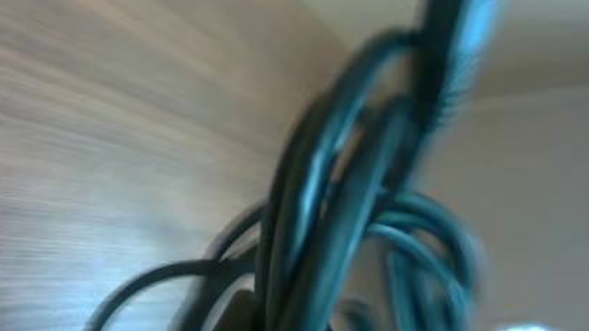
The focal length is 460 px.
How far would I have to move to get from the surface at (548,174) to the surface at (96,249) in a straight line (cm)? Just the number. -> 82.2
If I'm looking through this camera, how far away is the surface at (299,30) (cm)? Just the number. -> 62.6
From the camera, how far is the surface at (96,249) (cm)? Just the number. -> 32.0
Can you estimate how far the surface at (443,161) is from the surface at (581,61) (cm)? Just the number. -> 30.8
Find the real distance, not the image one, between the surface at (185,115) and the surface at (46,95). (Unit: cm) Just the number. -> 13.5
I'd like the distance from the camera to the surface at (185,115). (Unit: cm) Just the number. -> 41.3
